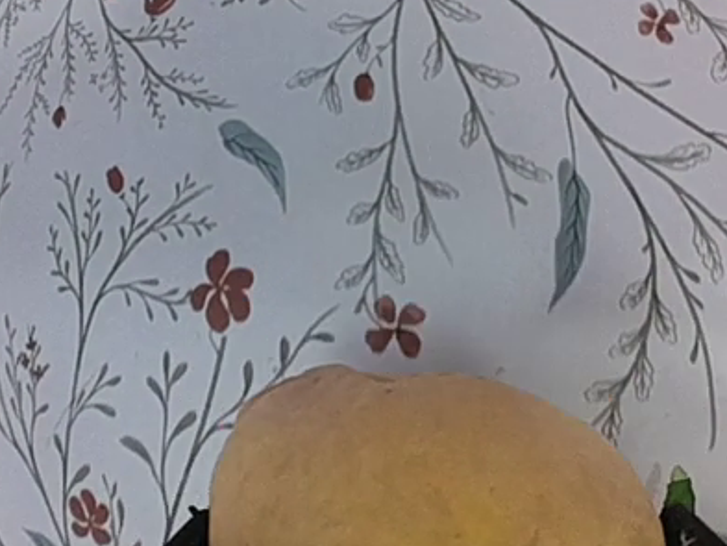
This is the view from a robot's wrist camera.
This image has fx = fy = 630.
I want the one farther from the camera, the spot at pixel (363, 469) or the spot at pixel (422, 41). The spot at pixel (422, 41)
